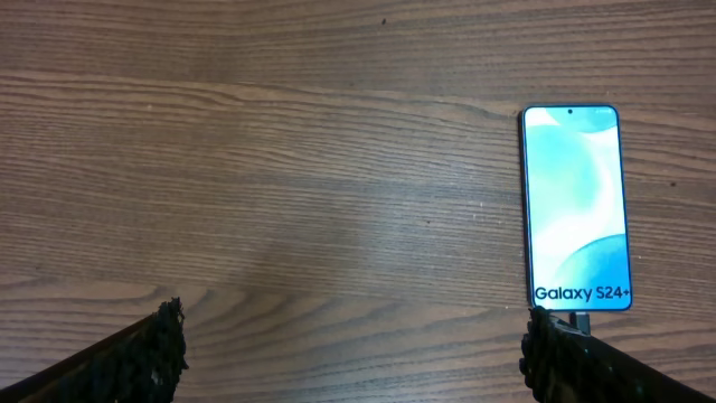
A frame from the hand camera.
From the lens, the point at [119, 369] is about 72 mm away.
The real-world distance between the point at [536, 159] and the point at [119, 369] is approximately 286 mm.
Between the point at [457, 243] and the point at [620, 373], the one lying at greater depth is the point at [457, 243].
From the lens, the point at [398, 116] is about 289 mm away.
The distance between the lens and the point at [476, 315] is 274 mm.
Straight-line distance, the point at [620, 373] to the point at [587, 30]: 321 mm.
